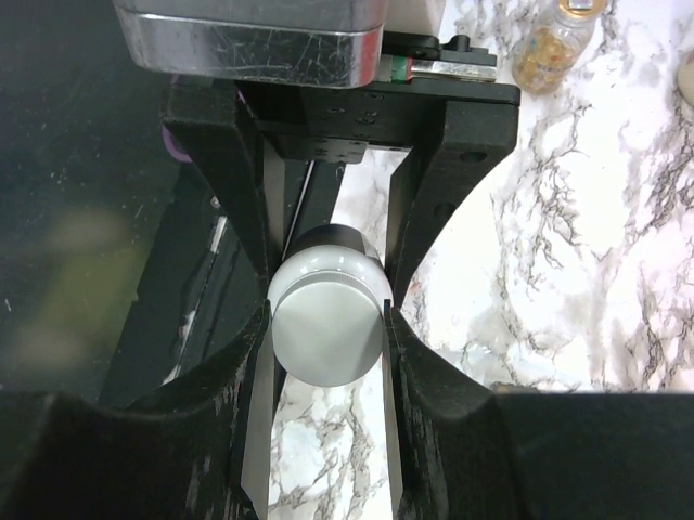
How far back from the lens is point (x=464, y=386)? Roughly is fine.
About 8 cm

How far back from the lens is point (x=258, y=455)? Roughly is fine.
About 10 cm

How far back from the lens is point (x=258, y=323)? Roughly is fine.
About 13 cm

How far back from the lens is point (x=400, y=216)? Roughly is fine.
About 17 cm

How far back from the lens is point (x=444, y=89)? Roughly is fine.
About 11 cm

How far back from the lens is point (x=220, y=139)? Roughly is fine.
About 12 cm

